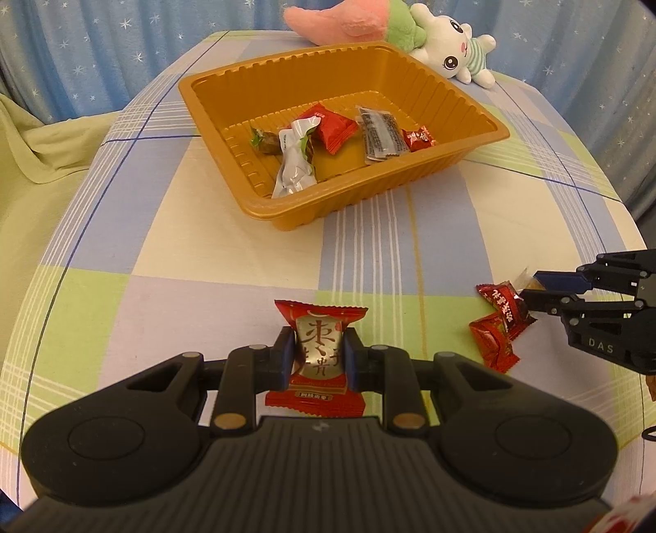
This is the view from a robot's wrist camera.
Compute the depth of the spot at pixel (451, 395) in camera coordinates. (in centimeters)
7.2 cm
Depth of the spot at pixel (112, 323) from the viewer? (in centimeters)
18.6 cm
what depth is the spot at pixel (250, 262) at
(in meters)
0.224 m
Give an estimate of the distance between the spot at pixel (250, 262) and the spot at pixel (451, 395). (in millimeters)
179 mm
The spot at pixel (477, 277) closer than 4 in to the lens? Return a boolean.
False
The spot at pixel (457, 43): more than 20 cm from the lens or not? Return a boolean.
True
